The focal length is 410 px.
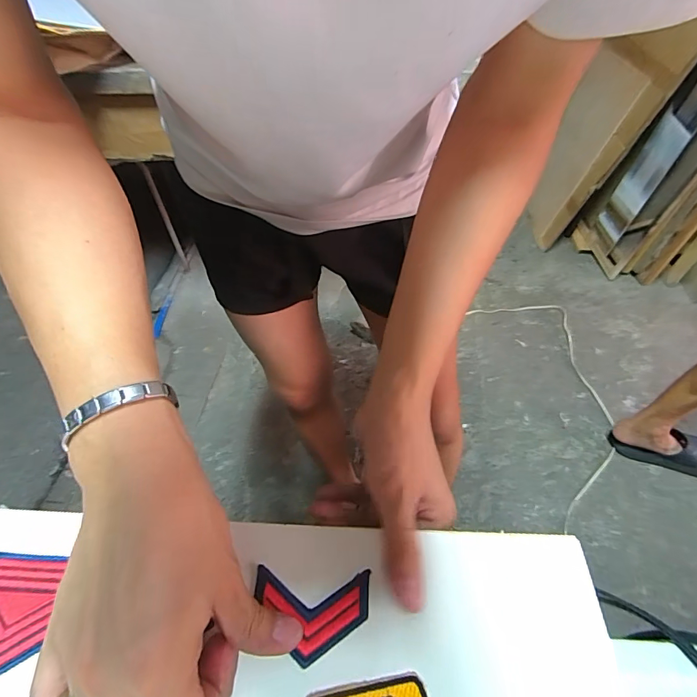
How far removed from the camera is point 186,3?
0.17m

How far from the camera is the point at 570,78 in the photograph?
0.27 m

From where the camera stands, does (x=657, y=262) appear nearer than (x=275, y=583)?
No

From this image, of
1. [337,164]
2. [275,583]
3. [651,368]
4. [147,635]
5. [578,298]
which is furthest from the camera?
[578,298]

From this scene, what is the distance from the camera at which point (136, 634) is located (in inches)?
6.51

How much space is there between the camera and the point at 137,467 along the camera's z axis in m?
0.19

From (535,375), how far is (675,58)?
3.388 feet

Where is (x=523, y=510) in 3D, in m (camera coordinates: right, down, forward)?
(0.419, 0.388, 0.987)

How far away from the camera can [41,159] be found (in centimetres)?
23.6

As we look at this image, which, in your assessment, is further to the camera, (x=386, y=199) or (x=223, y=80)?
(x=386, y=199)

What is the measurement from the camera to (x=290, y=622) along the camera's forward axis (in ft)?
0.73

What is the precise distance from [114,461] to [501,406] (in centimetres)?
112.7

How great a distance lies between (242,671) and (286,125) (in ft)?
0.97

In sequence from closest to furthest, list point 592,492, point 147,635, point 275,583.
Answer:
point 147,635 < point 275,583 < point 592,492

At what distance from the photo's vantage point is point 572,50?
25.1 cm

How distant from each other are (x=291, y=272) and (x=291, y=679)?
1.295 ft

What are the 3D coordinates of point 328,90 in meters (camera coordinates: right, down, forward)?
(-0.010, -0.133, 0.212)

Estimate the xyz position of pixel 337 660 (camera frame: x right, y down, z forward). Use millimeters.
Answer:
(-6, 166, 218)

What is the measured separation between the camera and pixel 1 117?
0.23m

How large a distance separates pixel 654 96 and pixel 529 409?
1.08 m

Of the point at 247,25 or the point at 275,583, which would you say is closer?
the point at 247,25

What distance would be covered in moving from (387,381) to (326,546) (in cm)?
11.4

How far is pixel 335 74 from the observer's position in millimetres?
203
